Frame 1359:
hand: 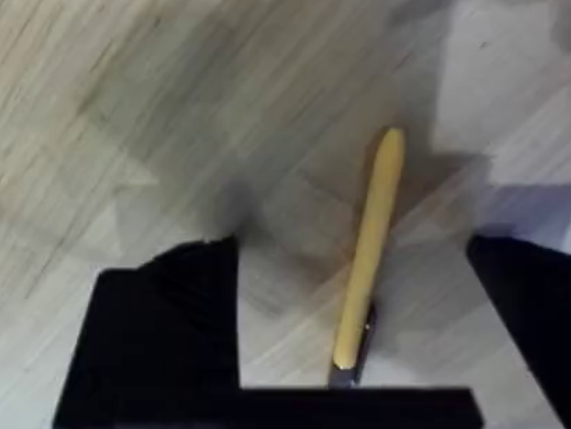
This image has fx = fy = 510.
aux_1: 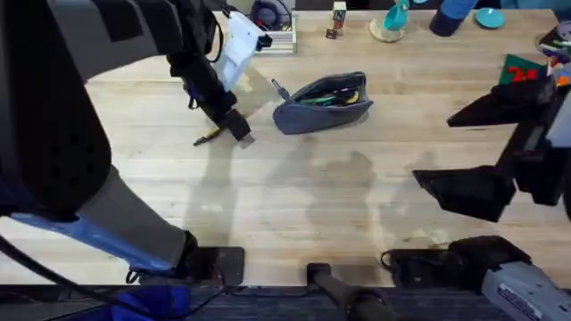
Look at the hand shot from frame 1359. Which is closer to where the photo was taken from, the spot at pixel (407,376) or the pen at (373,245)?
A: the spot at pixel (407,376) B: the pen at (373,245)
B
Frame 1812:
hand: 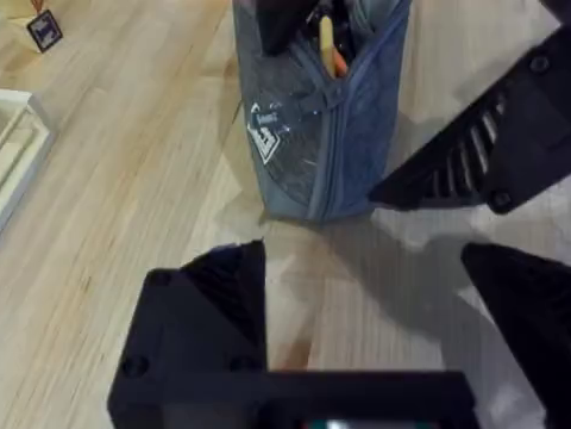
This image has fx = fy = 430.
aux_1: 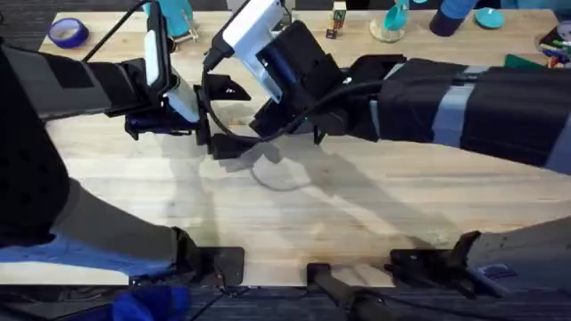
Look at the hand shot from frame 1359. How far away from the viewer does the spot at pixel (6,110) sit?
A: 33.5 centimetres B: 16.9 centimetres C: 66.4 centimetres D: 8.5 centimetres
B
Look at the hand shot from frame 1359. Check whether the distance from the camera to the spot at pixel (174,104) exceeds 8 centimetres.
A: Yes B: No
A
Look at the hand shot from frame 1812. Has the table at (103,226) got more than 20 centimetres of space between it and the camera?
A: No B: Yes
B
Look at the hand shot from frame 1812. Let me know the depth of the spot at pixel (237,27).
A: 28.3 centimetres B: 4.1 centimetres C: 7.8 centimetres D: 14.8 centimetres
A
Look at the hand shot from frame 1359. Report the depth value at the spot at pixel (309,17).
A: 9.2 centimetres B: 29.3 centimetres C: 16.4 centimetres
C
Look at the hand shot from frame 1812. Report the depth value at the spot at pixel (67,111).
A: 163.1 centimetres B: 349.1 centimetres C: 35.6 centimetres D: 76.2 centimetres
C
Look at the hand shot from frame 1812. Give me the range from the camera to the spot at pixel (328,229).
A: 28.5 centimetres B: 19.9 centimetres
A
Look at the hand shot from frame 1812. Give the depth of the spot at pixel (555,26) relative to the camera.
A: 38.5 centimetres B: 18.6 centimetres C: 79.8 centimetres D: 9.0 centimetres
A
